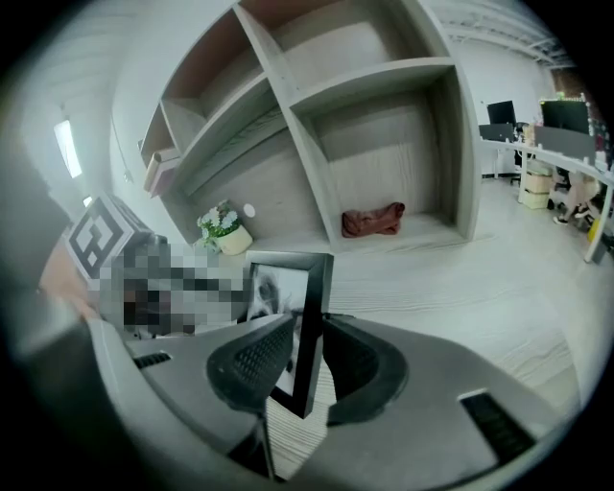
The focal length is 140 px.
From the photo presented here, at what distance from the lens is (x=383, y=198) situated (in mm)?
318

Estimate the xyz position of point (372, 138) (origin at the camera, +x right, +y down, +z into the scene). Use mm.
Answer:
(141, -224, 253)

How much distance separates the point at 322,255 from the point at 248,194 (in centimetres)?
42.0

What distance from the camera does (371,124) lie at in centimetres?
23.6

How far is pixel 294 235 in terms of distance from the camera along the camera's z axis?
44.7 centimetres

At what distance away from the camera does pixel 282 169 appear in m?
0.361

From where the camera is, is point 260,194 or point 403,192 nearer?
point 403,192

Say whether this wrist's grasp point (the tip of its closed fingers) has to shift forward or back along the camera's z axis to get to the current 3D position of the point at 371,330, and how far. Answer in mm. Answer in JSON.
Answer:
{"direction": "back", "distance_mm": 34}

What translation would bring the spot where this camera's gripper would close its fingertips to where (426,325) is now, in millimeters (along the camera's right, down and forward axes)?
(140, 39, 13)

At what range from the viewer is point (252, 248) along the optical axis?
0.481 m

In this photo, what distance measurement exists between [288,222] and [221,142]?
1.009 feet

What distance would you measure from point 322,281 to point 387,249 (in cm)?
18.7

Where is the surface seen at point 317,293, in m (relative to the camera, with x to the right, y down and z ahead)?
(0.009, 0.042, 0.116)

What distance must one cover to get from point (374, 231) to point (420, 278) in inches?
5.75

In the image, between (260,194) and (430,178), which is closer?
(430,178)

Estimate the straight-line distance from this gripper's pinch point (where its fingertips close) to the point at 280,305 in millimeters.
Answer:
32

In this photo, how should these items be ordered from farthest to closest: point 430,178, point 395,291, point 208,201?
point 208,201
point 430,178
point 395,291

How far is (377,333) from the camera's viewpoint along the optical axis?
0.069 m

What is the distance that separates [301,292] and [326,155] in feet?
1.009

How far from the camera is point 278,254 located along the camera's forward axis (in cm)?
14.1

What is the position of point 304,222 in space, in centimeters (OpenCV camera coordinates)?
(-0.7, -6.1, 43.2)

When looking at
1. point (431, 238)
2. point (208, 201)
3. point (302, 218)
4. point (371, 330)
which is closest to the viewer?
point (371, 330)

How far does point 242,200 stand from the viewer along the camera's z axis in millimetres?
469

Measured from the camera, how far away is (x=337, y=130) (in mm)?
267

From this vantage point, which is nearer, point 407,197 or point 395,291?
point 395,291

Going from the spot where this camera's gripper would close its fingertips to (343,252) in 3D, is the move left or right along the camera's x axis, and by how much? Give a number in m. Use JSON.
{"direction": "right", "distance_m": 0.082}

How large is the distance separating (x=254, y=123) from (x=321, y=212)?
0.295 m
